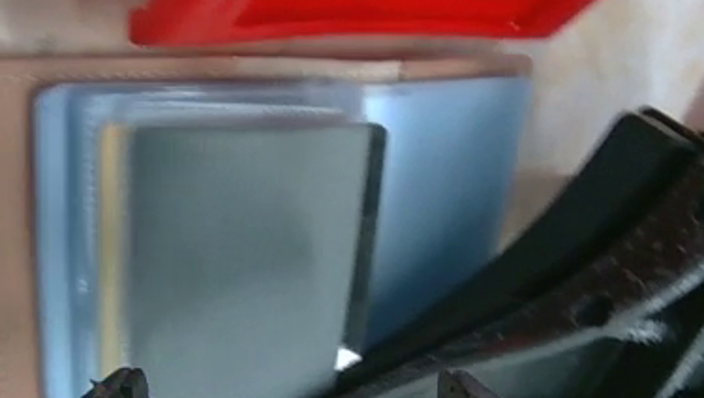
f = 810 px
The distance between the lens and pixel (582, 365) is 0.197 m.
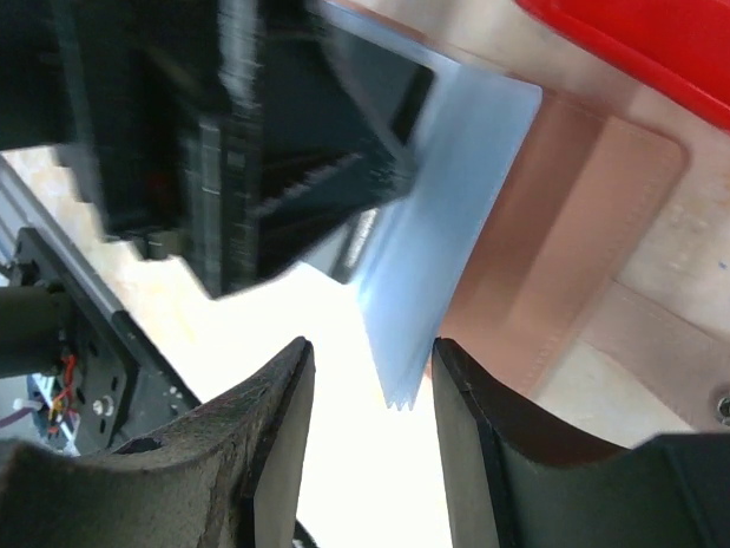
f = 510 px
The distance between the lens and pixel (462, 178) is 0.169 m.
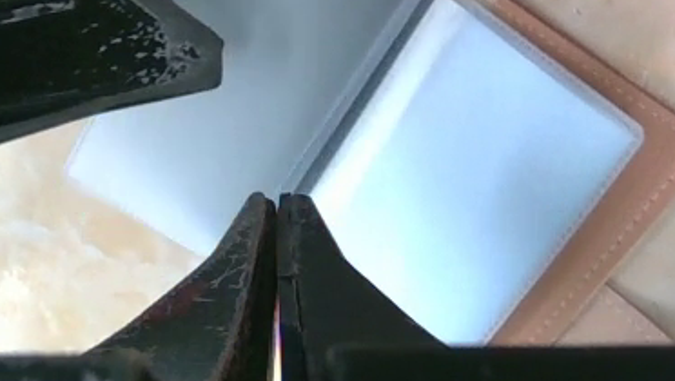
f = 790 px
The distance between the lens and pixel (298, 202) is 0.139 m.
